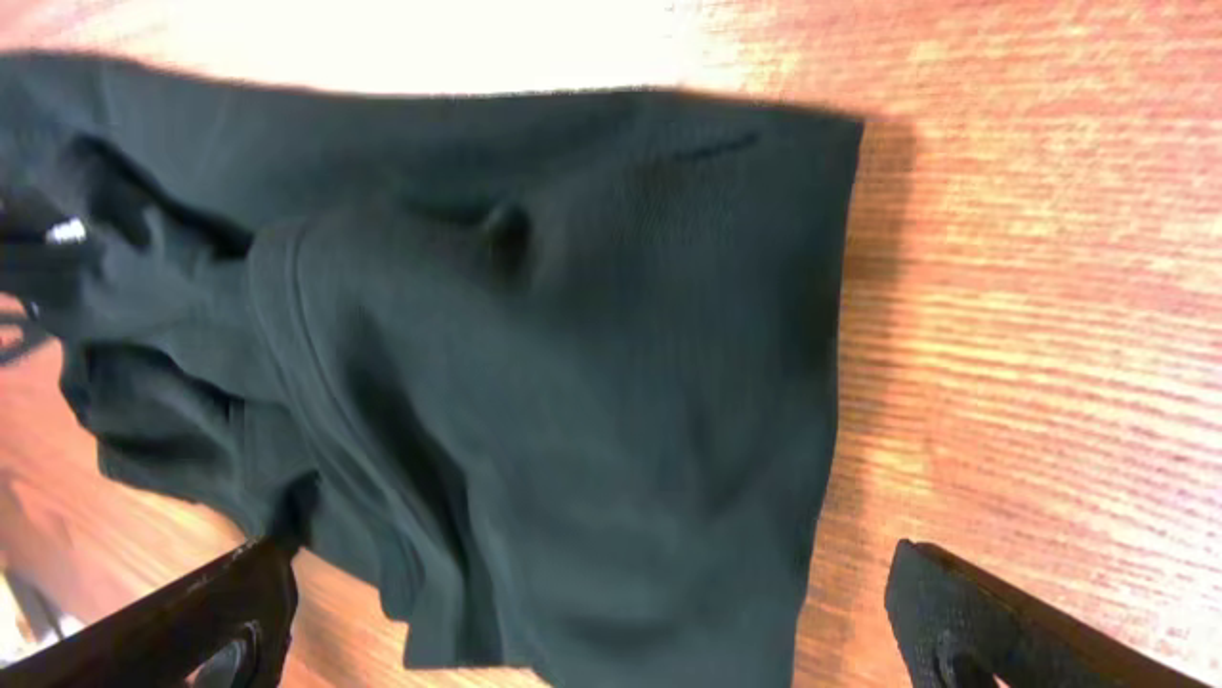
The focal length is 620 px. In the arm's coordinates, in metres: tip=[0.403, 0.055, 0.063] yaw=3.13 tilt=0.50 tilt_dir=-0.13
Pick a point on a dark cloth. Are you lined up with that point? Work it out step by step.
Dark cloth: at (472, 304)
Going straight down, the gripper lands at: (717, 427)
Error right in the picture ≈ -0.054 m
Error up in the picture ≈ 0.024 m
Picture right, in the arm's axes = (cos(yaw), sin(yaw)) = (cos(3.13), sin(3.13)) = (-1.000, 0.012)
Picture up, in the arm's axes = (-sin(yaw), cos(yaw)) = (-0.012, -1.000)
Move = error right · picture right + error up · picture up = -0.054 · (-1.000, 0.012) + 0.024 · (-0.012, -1.000) = (0.054, -0.025) m
New position = tip + move = (0.403, 0.055) + (0.054, -0.025) = (0.457, 0.030) m
Distance to move = √(0.054² + (-0.025)²) = 0.060 m
Lined up (within 0.02 m)? 0.060 ≥ 0.02, so no
